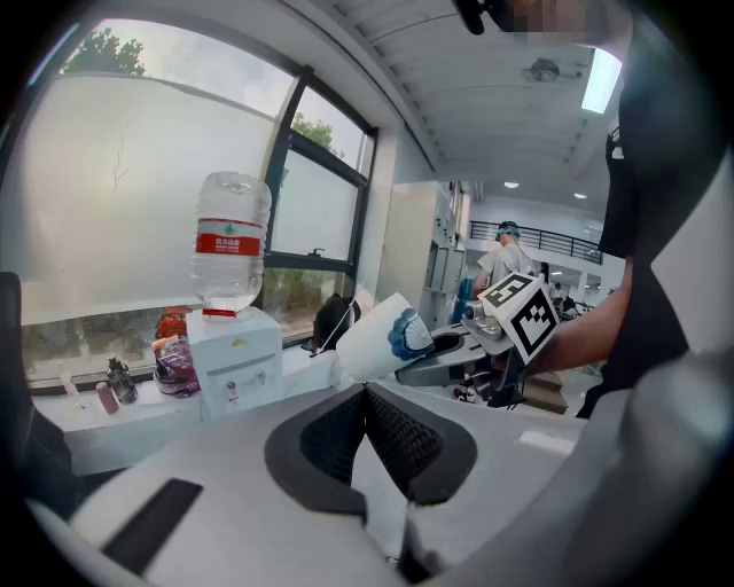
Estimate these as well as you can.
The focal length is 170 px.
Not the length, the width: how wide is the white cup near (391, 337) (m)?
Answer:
0.07
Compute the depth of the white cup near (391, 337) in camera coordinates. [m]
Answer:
0.17
